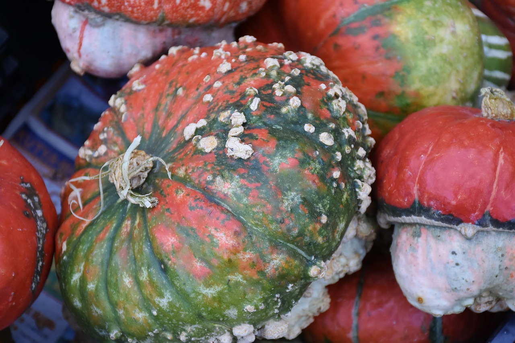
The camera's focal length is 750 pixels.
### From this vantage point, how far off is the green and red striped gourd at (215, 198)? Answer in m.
0.42 metres

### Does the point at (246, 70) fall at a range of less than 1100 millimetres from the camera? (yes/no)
yes

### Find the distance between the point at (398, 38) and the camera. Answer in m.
0.52 metres

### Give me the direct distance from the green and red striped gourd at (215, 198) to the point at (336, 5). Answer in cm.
19 centimetres

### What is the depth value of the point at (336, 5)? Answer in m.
0.53 metres

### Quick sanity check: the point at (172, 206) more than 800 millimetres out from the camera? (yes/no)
no

